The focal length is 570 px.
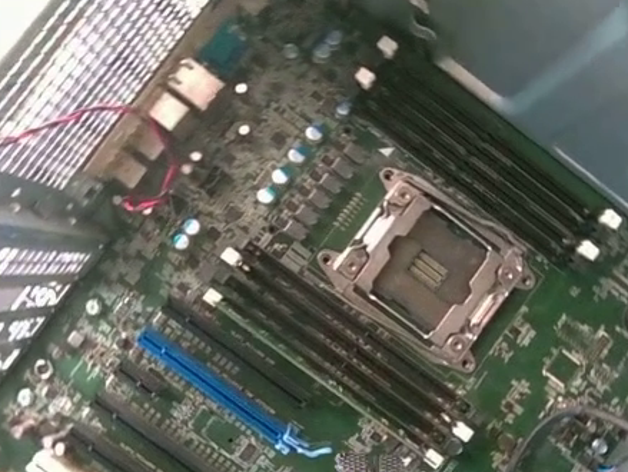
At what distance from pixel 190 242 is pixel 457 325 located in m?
0.149

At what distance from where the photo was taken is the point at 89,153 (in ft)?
0.889

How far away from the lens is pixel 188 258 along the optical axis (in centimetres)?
30.5

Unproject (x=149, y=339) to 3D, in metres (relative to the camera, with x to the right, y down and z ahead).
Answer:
(-0.085, 0.054, 0.294)

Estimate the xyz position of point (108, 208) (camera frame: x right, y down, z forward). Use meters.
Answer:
(-0.109, -0.015, 0.306)

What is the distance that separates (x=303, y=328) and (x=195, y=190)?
0.308ft

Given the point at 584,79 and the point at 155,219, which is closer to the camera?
the point at 584,79

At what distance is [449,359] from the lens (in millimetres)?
297

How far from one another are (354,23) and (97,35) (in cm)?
14.8

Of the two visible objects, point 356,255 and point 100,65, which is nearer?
point 100,65

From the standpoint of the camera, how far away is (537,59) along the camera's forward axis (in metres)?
0.249

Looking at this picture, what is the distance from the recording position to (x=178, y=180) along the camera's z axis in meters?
0.307

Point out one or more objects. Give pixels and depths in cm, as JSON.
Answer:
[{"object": "socket", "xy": [429, 266], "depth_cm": 30.4}, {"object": "motherboard", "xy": [246, 130], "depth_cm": 29.8}]

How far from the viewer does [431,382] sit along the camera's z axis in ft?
0.970

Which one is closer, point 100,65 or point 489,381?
point 100,65

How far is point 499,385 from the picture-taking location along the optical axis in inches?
11.85

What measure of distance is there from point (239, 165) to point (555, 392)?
21.4 cm

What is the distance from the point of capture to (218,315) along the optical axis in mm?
303
